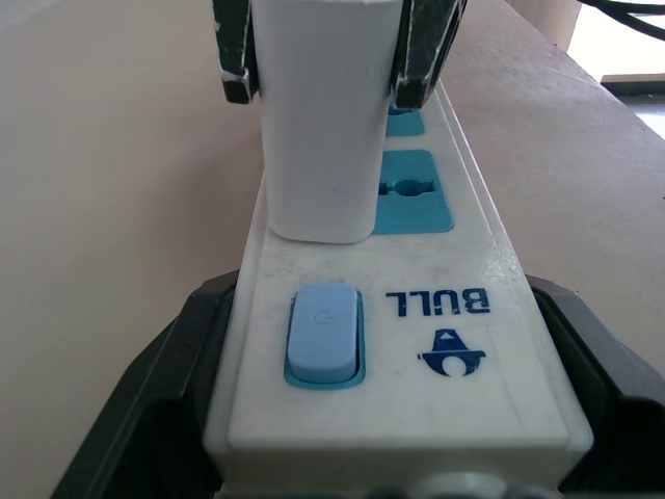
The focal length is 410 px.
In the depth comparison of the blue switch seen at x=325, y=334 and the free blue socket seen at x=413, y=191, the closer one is the blue switch.
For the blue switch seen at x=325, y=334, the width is 1.1 cm.
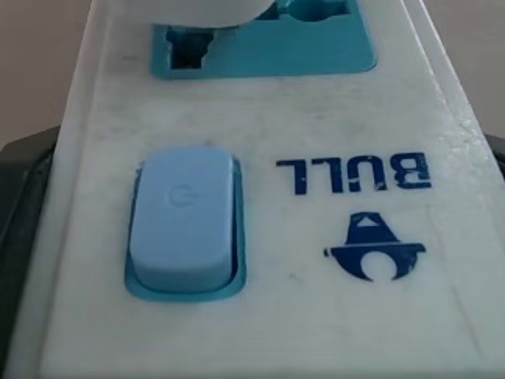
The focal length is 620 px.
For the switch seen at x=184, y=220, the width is 1.1 cm.
